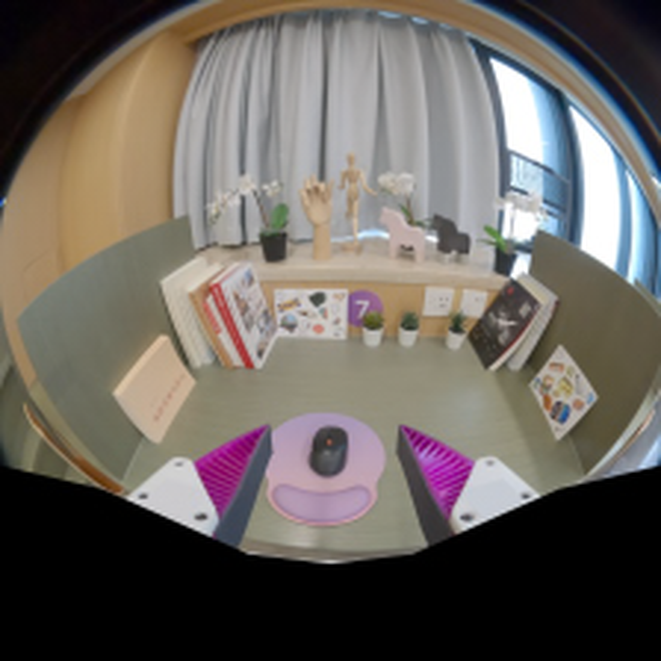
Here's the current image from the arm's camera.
Is the spot at [172, 178] at a shallower depth than the spot at [246, 284]? (Y/N) Answer: N.
Next: the spot at [444, 272] or the spot at [314, 166], which is closer to the camera? Answer: The spot at [444, 272] sits closer.
Let me check the distance from the spot at [246, 284] to the spot at [305, 149]. Report lengths in centimetres. Round it. Answer: It comes to 58 centimeters.
How far into the scene is the spot at [305, 149], counting from the camera in centimetres? Round it. Answer: Somewhere near 79 centimeters.
What's the range from the camera to the spot at [119, 334] in centimetres? Round it. Answer: It's roughly 40 centimeters from the lens.
Tell me the distance between the spot at [314, 166] and the spot at [208, 178]. Report lengths in centimetres. Round it. Answer: My estimate is 47 centimeters.
